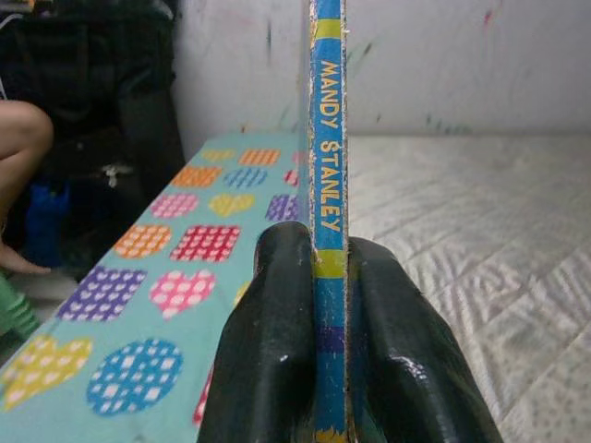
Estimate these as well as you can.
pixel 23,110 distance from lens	102.1 centimetres.
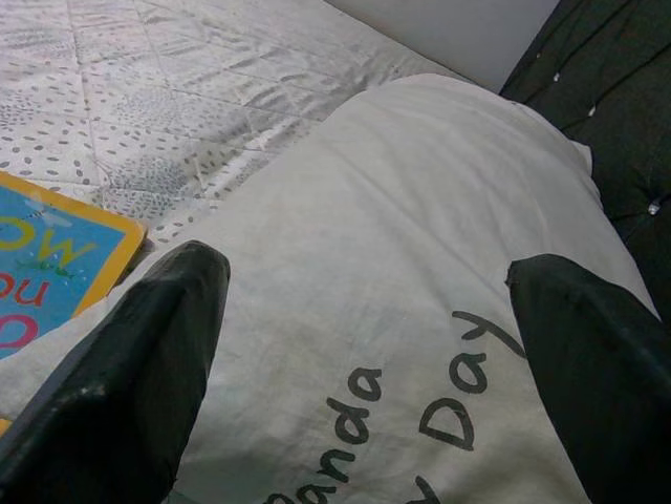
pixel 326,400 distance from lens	18.8 centimetres.
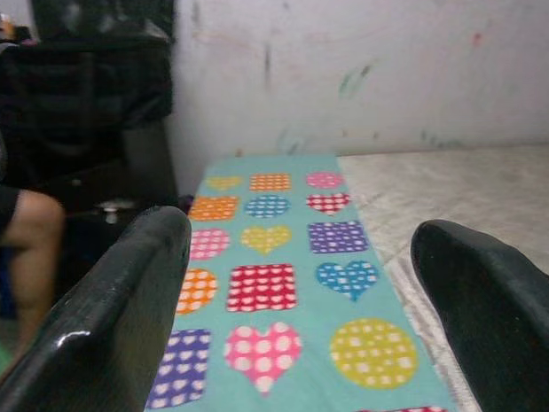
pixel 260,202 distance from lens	103.5 centimetres.
